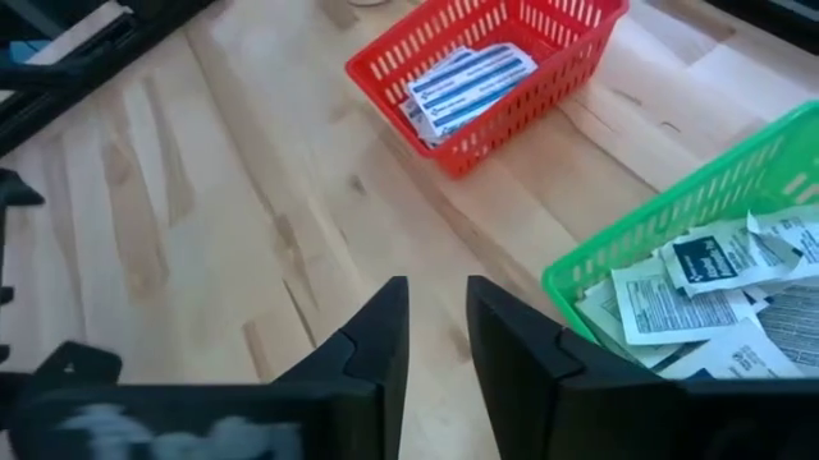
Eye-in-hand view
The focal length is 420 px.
pre-approach gripper alignment for the small white packet located at (x=740, y=355)	Right 4.8 inches, down 1.9 inches
the small white packet located at (x=740, y=355) depth along approach from fingertips	1.6 inches
